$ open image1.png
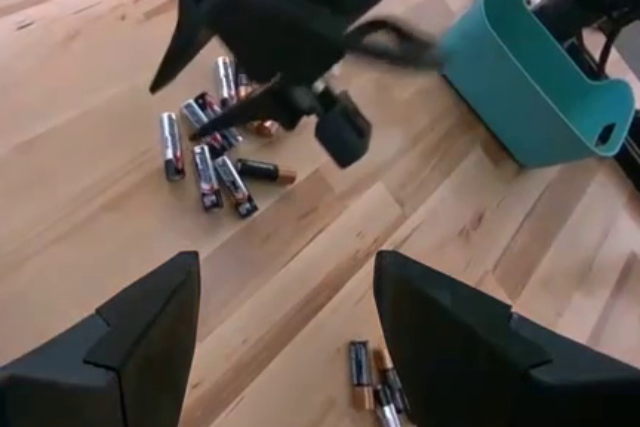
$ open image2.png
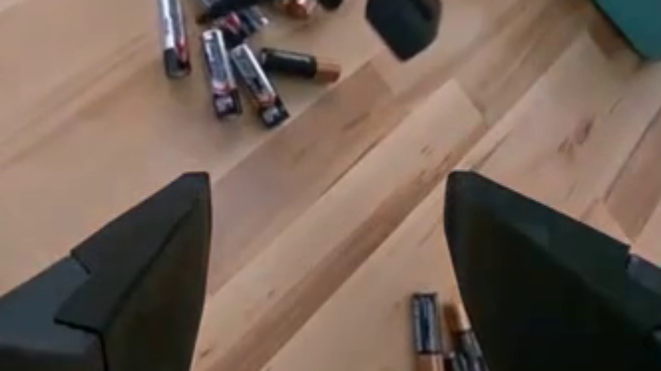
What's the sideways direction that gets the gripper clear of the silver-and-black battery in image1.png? Right.
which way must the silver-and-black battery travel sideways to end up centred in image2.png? Right.
